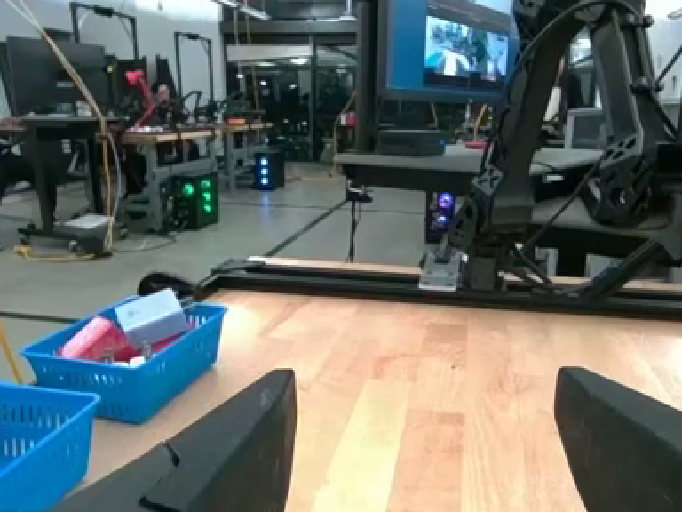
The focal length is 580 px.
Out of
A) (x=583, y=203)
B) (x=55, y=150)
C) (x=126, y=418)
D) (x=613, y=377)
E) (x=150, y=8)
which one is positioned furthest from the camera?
(x=150, y=8)

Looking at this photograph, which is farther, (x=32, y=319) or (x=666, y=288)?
(x=32, y=319)

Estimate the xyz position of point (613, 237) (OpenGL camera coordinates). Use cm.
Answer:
(44.8, 3.1, -92.3)

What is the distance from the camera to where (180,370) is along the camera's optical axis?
0.51 metres

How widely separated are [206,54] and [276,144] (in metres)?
1.00

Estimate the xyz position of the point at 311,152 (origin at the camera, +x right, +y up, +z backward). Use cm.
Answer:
(-27.4, 99.7, -564.9)

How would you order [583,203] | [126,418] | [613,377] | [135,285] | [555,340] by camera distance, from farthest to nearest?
[135,285] → [583,203] → [555,340] → [613,377] → [126,418]

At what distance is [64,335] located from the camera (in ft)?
1.67

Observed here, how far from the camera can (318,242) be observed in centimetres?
388.8

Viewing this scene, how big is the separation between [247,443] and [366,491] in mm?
340

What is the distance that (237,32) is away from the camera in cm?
548.7

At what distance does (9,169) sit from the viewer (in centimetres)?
374.8

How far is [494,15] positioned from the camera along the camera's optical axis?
1.33m

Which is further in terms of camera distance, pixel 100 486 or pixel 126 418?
pixel 126 418

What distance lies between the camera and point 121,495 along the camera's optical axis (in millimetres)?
61

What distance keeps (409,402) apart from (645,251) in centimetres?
39.6

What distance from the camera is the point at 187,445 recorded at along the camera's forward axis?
0.07 m

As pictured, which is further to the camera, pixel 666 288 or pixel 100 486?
pixel 666 288

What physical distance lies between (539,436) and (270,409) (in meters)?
0.42

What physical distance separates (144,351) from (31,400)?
0.350 ft

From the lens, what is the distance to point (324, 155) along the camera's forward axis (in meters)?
5.65

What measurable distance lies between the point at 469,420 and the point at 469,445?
0.123 ft

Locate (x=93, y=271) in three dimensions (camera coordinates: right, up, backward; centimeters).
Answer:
(-152.6, -9.7, -362.7)
